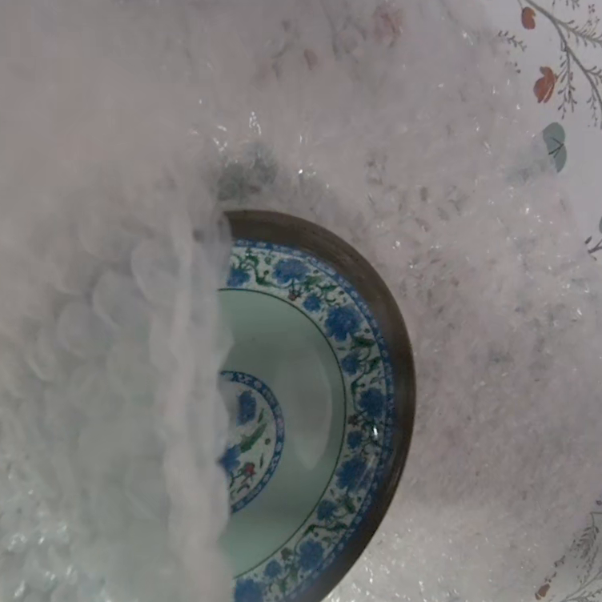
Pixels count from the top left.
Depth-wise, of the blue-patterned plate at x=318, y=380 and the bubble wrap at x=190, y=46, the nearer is the bubble wrap.
